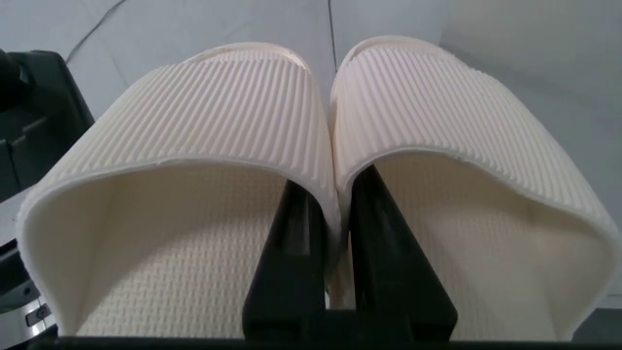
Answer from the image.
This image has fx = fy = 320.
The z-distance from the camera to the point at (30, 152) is 42.7 centimeters.
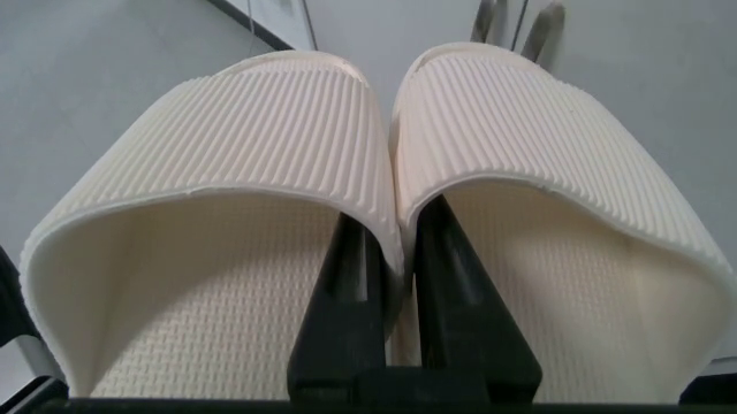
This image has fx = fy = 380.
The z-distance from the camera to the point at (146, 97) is 138.8 centimeters.
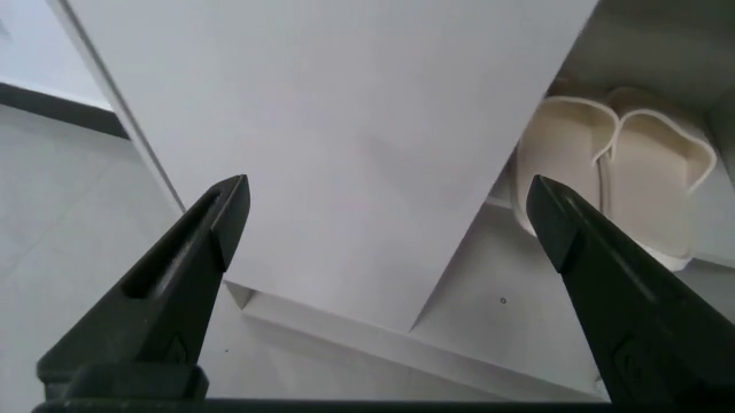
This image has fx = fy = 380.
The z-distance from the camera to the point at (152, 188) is 79.1 centimeters.
